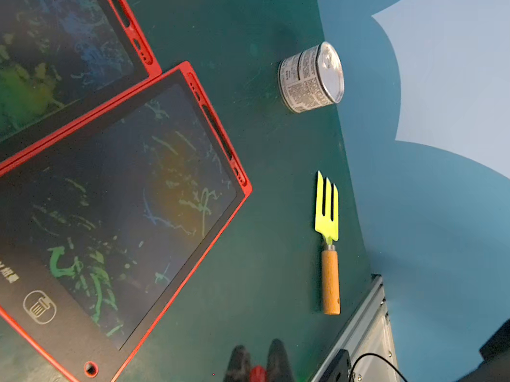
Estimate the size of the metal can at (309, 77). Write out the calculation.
Real size ≈ 8.6 cm
Edge pixels: (279, 85), (341, 69)
Size in the image = √((341 - 279)² + (85 - 69)²) = 64 px
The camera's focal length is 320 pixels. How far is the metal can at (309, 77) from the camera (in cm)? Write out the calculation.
Depth = focal length · real size / size in the image = 320 · 8.6 / 64 = 43.0 cm
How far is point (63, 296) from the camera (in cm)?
20.0
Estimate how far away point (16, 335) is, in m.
0.18
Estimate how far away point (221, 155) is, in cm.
32.4
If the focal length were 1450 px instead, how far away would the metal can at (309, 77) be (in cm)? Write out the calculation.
Depth = focal length · real size / size in the image = 1450 · 8.6 / 64 = 194.8 cm
